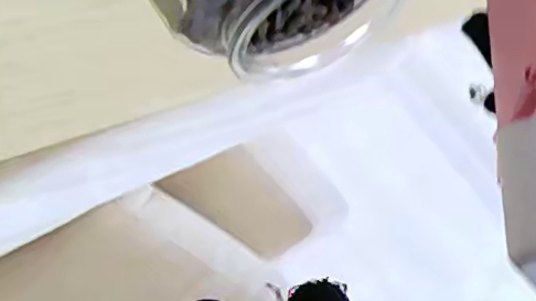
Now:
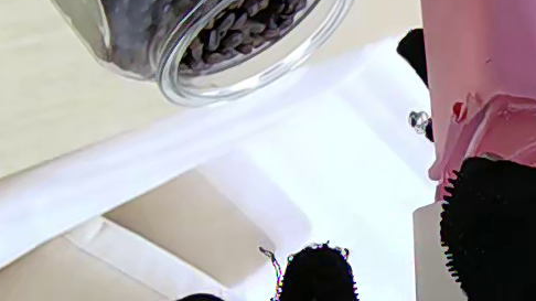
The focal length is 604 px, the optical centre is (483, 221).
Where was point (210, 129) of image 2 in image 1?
[256, 108]
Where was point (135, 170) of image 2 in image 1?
[184, 143]
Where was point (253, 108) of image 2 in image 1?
[298, 91]
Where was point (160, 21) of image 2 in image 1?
out of view
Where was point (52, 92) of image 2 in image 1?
[114, 63]
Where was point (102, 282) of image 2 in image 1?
[148, 249]
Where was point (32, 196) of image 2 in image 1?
[88, 162]
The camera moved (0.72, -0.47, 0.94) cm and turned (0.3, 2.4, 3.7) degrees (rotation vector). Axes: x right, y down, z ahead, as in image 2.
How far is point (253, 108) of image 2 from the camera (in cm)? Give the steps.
Match in image 1: (298, 91)
Lens distortion: small
Corrected for the turn = (298, 91) rotated by (-0.3, -2.4, -3.7) degrees = (262, 106)
Disparity in x = 262 - 253 = 9 px, too small to triangulate
Estimated depth ≈ 63.7 cm
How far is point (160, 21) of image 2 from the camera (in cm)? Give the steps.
Match in image 1: out of view, so can't triangulate
Estimated depth ≈ 22.1 cm
